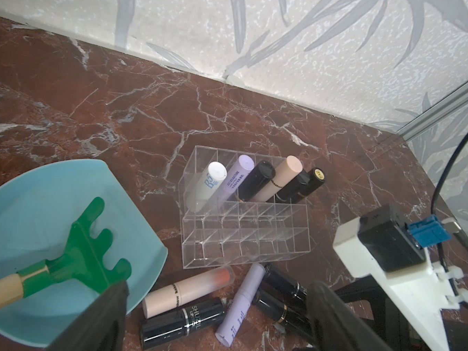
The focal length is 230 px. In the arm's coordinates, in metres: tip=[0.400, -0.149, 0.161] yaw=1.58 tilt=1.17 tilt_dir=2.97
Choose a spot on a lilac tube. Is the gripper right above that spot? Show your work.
Lilac tube: at (230, 326)
Going straight down, the gripper lands at: (151, 326)
Gap right in the image ≈ 0.072 m
Gap up in the image ≈ 0.002 m
Image right, in the arm's axes = (cos(yaw), sin(yaw)) = (cos(1.58), sin(1.58)) = (-0.009, 1.000)
Image up, in the arm's axes = (-sin(yaw), cos(yaw)) = (-1.000, -0.009)
Move = gap right × image right + gap up × image up = 0.072 × (-0.009, 1.000) + 0.002 × (-1.000, -0.009) = (-0.003, 0.072) m
Target = tip + move = (0.400, -0.149) + (-0.003, 0.072) = (0.397, -0.077) m
Length of the move = √((-0.003)² + 0.072²) = 0.072 m
Lined up (within 0.02 m)? 0.072 ≥ 0.02, so no
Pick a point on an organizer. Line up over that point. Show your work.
Organizer: at (232, 237)
Going straight down, the gripper lands at: (151, 326)
Gap right in the image ≈ 0.082 m
Gap up in the image ≈ 0.086 m
Image right, in the arm's axes = (cos(yaw), sin(yaw)) = (cos(1.58), sin(1.58)) = (-0.009, 1.000)
Image up, in the arm's axes = (-sin(yaw), cos(yaw)) = (-1.000, -0.009)
Move = gap right × image right + gap up × image up = 0.082 × (-0.009, 1.000) + 0.086 × (-1.000, -0.009) = (-0.087, 0.081) m
Target = tip + move = (0.400, -0.149) + (-0.087, 0.081) = (0.313, -0.068) m
Length of the move = √((-0.087)² + 0.081²) = 0.119 m
Already lined up (within 0.02 m)? 0.119 ≥ 0.02, so no
